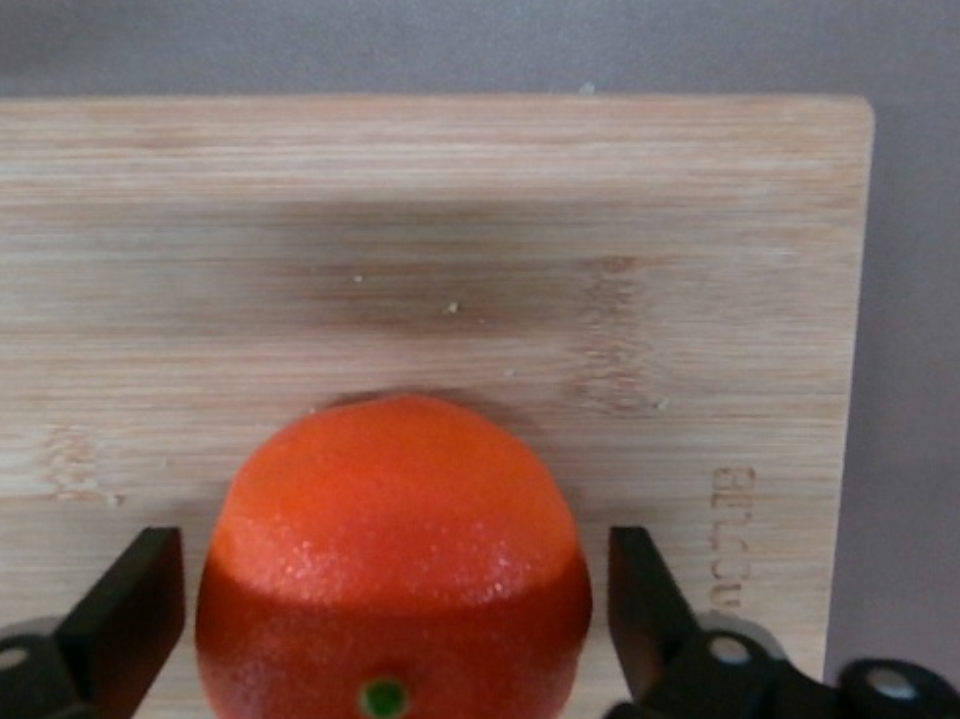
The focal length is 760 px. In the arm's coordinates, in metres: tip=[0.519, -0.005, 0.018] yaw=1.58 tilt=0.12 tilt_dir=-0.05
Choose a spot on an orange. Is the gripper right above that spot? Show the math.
Orange: pixel (395, 573)
Going straight down, the gripper lands at: (396, 546)
Gap right in the picture: about 0.003 m
Gap up in the picture: about 0.020 m, after correcting for the viewing angle (in raw pixels, the point is below the landing spot)
Picture right, in the arm's axes = (cos(yaw), sin(yaw)) = (cos(1.58), sin(1.58)) = (-0.009, 1.000)
Picture up, in the arm's axes = (-sin(yaw), cos(yaw)) = (-1.000, -0.009)
Move = gap right * picture right + gap up * picture up = 0.003 * (-0.009, 1.000) + 0.020 * (-1.000, -0.009) = (-0.020, 0.003) m
New position = tip + move = (0.519, -0.005) + (-0.020, 0.003) = (0.499, -0.002) m
Length of the move = sqrt((-0.020)^2 + 0.003^2) = 0.02022 m
Lined up (within 0.02 m)? 0.02022 >= 0.02, so no
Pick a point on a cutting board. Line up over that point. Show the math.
Cutting board: pixel (83, 296)
Going straight down, the gripper lands at: (396, 546)
Gap right in the picture: about -0.068 m
Gap up in the picture: about 0.055 m
Picture right, in the arm's axes = (cos(yaw), sin(yaw)) = (cos(1.58), sin(1.58)) = (-0.009, 1.000)
Picture up, in the arm's axes = (-sin(yaw), cos(yaw)) = (-1.000, -0.009)
Move = gap right * picture right + gap up * picture up = -0.068 * (-0.009, 1.000) + 0.055 * (-1.000, -0.009) = (-0.054, -0.068) m
New position = tip + move = (0.519, -0.005) + (-0.054, -0.068) = (0.465, -0.073) m
Length of the move = sqrt((-0.054)^2 + (-0.068)^2) = 0.087 m
Lined up before moving (within 0.02 m)? 0.087 >= 0.02, so no
